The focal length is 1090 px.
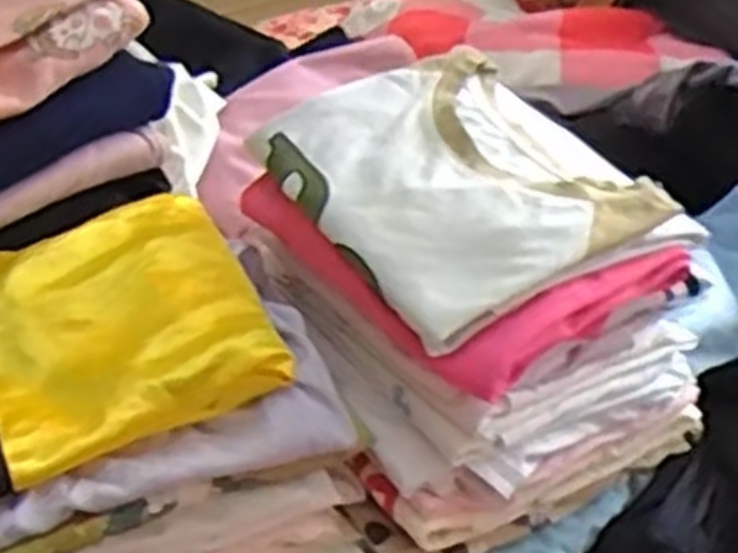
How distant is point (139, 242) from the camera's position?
2.116ft

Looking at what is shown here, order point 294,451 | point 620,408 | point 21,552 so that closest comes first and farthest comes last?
1. point 21,552
2. point 294,451
3. point 620,408

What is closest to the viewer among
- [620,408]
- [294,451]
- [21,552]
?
[21,552]

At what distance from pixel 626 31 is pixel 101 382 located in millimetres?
916

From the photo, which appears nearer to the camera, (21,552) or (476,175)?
(21,552)

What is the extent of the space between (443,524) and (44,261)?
279mm

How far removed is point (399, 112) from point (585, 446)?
234mm

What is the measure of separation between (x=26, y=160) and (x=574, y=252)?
0.385 metres

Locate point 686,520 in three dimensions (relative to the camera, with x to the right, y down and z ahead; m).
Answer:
(0.200, 0.154, 0.718)

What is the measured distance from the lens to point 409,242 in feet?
1.982

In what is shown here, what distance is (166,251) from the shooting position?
643 millimetres

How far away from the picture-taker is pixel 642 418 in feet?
2.281

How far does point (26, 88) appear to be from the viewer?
711 millimetres

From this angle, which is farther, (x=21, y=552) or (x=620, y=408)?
(x=620, y=408)

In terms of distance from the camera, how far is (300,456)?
23.93 inches

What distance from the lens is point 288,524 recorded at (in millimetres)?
633

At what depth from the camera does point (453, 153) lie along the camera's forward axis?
0.657 metres

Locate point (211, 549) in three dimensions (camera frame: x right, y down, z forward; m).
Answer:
(-0.088, 0.153, 0.610)

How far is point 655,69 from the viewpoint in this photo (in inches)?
49.29

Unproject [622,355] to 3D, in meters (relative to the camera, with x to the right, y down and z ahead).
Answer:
(0.149, 0.047, 0.665)

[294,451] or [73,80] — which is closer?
[294,451]

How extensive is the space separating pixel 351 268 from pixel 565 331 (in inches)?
4.80

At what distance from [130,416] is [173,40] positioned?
31.51 inches
